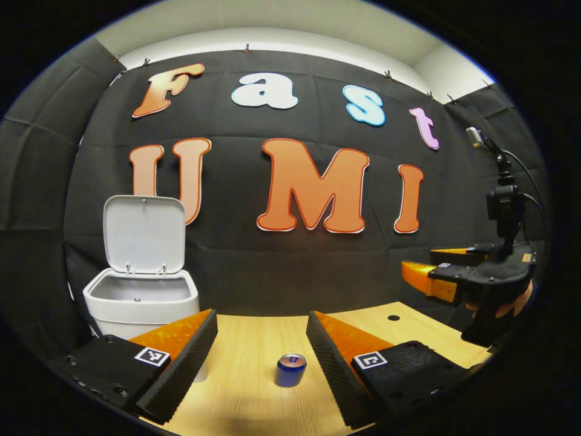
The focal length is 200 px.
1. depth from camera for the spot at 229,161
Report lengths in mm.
570 mm from the camera.
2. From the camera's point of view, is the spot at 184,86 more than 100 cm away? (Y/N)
N
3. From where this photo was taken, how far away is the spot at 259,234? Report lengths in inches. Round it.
Around 24 in.
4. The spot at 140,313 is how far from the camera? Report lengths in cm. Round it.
That's 19 cm.
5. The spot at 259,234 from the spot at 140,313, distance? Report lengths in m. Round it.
Somewhere around 0.44 m.
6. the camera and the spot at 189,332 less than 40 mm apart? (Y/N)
N
